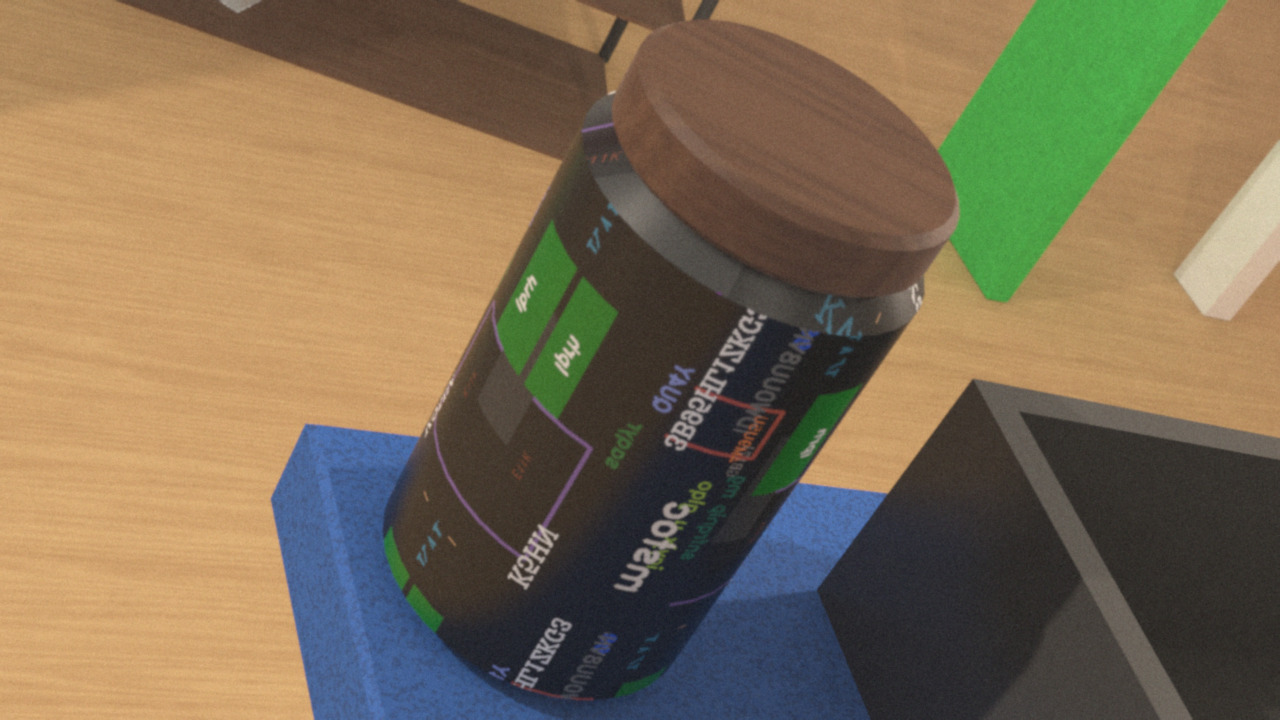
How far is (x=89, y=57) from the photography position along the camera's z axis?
2.075 meters

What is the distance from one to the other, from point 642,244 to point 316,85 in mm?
1986

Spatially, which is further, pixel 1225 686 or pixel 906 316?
pixel 1225 686

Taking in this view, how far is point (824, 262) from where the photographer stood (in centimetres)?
32.0

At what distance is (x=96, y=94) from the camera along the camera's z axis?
202.8cm

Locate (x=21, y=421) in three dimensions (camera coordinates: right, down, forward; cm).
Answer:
(-54.9, 5.5, 161.4)

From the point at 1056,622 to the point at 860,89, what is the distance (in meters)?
0.119

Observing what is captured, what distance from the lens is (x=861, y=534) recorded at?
447mm

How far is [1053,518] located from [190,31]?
6.478 ft

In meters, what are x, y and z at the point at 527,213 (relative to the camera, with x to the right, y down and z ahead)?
(-0.138, -0.180, 2.238)

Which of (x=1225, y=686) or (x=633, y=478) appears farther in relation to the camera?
(x=1225, y=686)

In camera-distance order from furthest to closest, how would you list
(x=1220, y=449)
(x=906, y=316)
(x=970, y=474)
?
1. (x=1220, y=449)
2. (x=970, y=474)
3. (x=906, y=316)

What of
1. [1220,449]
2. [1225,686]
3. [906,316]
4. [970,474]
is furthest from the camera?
[1225,686]

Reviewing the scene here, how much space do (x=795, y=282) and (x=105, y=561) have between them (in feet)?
4.329

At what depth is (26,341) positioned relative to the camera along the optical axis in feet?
5.549

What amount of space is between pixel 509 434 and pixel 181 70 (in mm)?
1888

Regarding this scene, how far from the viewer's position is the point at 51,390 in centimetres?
165.9

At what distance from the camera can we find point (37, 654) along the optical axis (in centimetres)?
143.8

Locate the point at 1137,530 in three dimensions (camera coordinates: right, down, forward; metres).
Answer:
(0.126, 0.043, 0.462)

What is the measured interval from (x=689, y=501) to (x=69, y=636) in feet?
4.016

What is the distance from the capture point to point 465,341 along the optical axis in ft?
6.525

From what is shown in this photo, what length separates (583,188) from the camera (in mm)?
335
